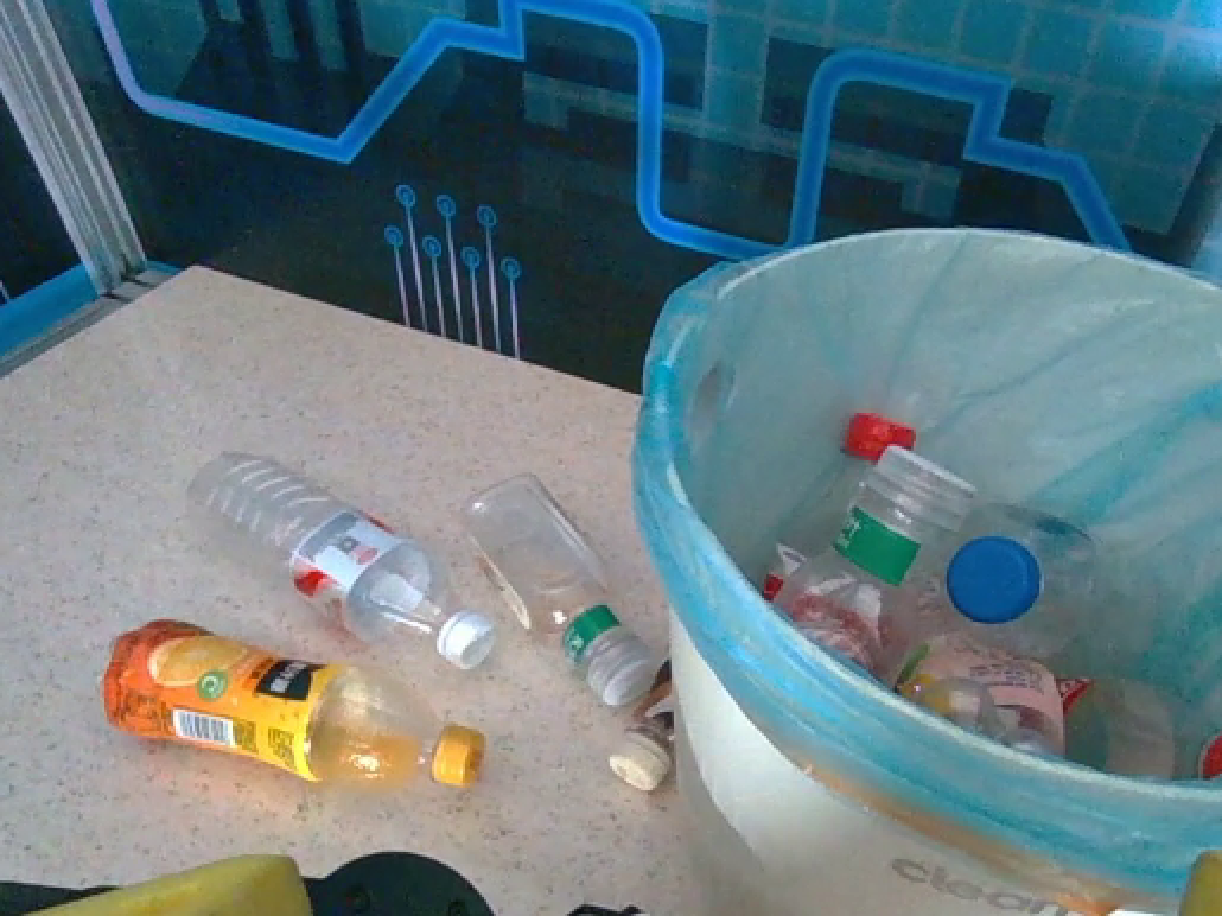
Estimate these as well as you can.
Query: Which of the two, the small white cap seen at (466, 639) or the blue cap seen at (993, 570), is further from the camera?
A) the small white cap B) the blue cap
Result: A
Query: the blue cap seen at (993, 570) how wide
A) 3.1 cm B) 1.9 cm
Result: A
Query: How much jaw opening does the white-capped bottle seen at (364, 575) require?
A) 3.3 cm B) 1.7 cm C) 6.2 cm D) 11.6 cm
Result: C
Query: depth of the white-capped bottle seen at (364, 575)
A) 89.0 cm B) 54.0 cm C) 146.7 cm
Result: B
